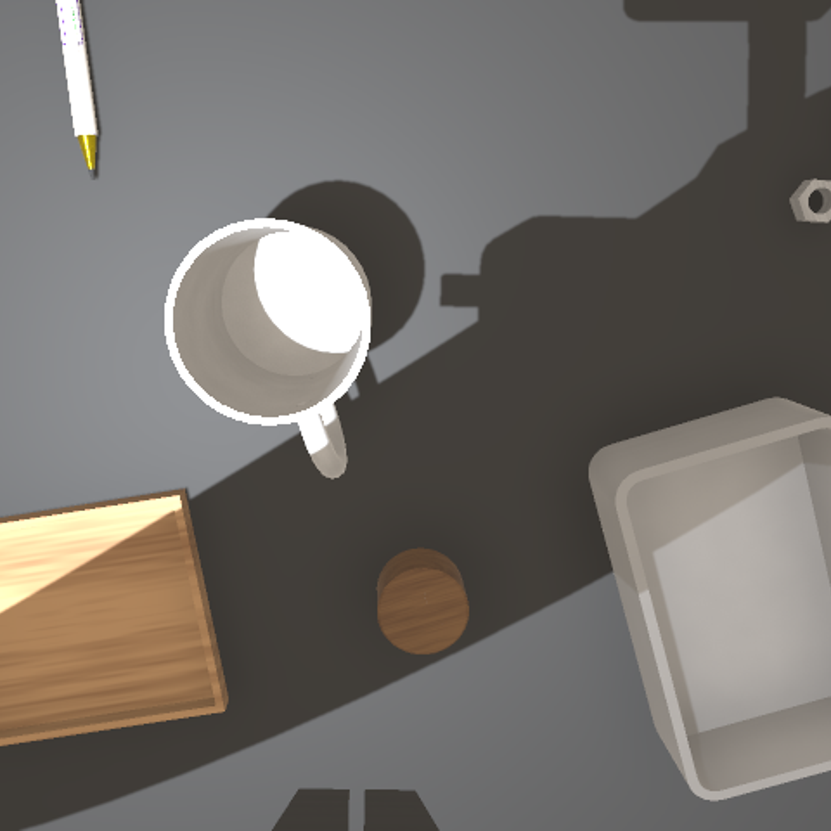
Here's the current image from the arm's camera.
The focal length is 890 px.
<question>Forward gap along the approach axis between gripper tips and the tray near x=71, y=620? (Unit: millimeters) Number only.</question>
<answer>332</answer>
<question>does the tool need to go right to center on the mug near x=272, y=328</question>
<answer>no</answer>
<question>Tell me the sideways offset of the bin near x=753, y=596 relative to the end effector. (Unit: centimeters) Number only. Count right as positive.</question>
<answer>20.7</answer>
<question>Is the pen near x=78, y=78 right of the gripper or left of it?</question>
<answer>left</answer>
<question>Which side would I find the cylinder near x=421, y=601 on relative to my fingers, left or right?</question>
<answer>right</answer>
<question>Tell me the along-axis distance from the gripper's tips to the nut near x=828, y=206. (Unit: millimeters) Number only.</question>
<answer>328</answer>
